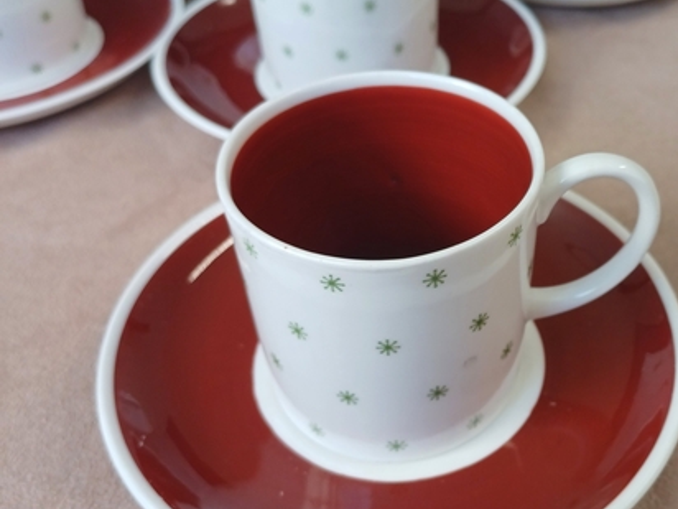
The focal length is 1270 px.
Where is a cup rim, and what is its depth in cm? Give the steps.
Position in the image: (364, 83)
Edge pixels: (216, 168), (542, 149)
Apparent size = sqrt((542 - 216)^2 + (168 - 149)^2) = 327 px
Physical size: about 6.4 cm
Depth = focal length * physical size / apparent size = 1270 * 6.4 / 327 = 24.9 cm
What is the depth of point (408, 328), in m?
0.23
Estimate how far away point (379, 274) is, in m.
0.22
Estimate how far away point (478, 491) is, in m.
0.25
